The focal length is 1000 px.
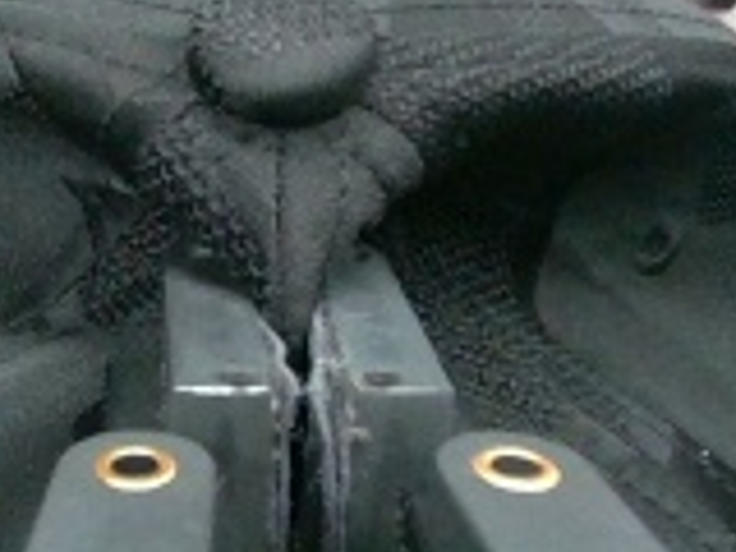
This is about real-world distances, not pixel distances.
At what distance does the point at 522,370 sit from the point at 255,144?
0.04 m

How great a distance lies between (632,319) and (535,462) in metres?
0.06

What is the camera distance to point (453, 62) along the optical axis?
110 millimetres

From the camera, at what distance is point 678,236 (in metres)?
0.14

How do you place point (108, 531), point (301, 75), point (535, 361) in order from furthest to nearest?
1. point (535, 361)
2. point (301, 75)
3. point (108, 531)

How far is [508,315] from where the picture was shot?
0.13m

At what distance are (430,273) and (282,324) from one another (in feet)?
0.10

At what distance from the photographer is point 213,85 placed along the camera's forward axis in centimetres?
10.2

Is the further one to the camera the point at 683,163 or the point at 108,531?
the point at 683,163

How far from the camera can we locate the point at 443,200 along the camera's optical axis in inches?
4.71

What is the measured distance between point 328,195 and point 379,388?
0.089 ft

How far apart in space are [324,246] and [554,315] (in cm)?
4.3

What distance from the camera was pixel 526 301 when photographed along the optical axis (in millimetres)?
131

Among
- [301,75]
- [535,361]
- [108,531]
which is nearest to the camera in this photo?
[108,531]

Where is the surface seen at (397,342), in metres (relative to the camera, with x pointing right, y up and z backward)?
(0.002, -0.006, -0.089)

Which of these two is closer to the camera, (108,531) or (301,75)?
(108,531)

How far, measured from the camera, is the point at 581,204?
131 mm

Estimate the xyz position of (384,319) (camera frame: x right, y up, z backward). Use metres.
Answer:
(0.001, -0.004, -0.093)

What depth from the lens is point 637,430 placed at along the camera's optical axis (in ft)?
0.41

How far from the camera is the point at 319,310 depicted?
9.5cm

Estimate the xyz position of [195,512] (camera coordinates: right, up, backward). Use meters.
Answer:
(-0.012, -0.016, -0.067)

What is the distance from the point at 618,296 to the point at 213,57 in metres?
0.06
